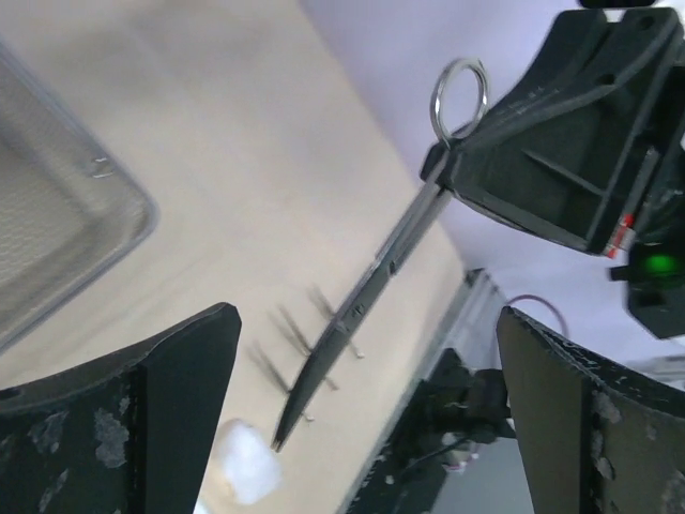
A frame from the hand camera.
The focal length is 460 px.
Is the point at (335, 372) set back farther from the camera than the point at (543, 211)? yes
Range to the point at (622, 451)? Roughly is fine. Answer in a sentence. It's 0.07 metres away.
For the point at (207, 364) and the point at (81, 135), which is farther from the camera? Answer in a sentence. The farther one is the point at (81, 135).
Looking from the camera, how much further away is the point at (344, 293) than the point at (76, 255)? Roughly is fine. Answer in a sentence. The point at (344, 293) is farther by 0.19 metres.
The point at (543, 211) to the point at (76, 255), how far? Roughly is fine. Answer in a sentence. The distance is about 0.40 metres.
